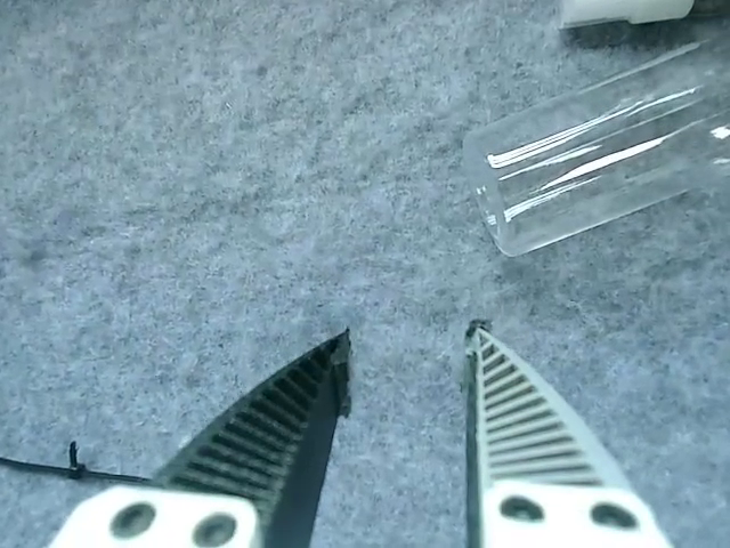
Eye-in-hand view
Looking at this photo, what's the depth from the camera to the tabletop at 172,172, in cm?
21 cm
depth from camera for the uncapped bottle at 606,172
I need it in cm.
18 cm
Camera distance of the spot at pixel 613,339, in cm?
17 cm
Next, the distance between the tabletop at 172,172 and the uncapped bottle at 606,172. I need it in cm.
16 cm
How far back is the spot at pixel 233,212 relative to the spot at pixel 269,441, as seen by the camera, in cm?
11 cm
